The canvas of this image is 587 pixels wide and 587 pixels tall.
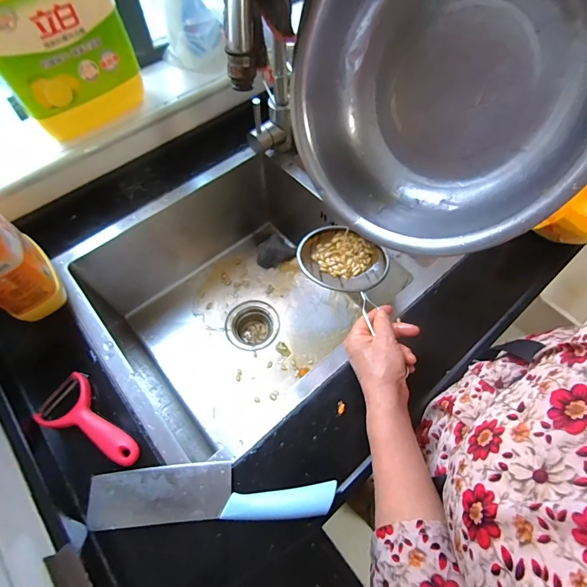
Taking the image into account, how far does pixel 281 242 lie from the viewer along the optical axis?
2.523ft

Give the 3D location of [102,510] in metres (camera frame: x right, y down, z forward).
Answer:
(-0.214, 0.242, 0.386)

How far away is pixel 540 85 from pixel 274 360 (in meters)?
0.556

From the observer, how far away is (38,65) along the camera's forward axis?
44.7 cm

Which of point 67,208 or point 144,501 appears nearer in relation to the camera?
point 144,501

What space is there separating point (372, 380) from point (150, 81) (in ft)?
2.188

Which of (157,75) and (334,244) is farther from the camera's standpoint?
(157,75)

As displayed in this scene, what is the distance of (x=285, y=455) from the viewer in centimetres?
40.7

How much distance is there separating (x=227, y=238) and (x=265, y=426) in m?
0.417

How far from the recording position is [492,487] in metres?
0.218

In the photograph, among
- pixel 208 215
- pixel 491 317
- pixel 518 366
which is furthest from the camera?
pixel 208 215

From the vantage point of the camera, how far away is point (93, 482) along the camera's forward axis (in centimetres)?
39.7

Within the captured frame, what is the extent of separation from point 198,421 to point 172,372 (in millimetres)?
110

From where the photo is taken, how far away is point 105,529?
0.377 meters

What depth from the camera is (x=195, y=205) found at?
680 mm

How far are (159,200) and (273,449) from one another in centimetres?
44.6

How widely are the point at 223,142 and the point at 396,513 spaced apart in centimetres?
63.8

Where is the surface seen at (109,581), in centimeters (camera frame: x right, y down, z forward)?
(-19.0, 29.7, 35.6)

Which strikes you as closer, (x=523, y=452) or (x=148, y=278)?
(x=523, y=452)

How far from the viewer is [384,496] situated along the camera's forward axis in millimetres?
316

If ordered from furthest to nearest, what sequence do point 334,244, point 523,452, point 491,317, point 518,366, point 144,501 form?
point 491,317, point 334,244, point 144,501, point 518,366, point 523,452

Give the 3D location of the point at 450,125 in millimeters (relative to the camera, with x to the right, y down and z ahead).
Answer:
(199, -214, 438)

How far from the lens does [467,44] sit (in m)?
0.392
